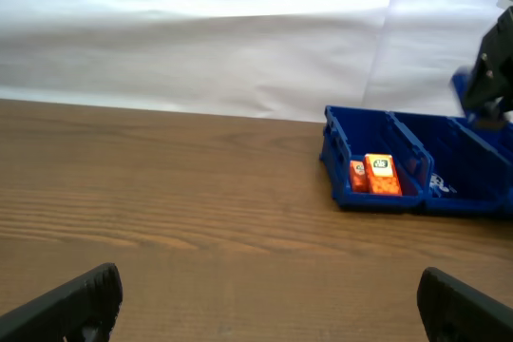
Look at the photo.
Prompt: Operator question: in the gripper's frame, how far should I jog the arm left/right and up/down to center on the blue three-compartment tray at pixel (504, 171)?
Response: 27.3 cm right; 8.9 cm down

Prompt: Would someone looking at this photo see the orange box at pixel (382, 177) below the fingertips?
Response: No

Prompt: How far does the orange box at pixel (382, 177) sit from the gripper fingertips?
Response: Approx. 32.6 cm

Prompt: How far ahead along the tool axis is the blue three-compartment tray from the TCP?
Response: Approx. 27.5 cm

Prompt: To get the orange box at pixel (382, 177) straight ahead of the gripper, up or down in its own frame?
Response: Down

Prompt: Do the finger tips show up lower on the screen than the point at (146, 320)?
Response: No

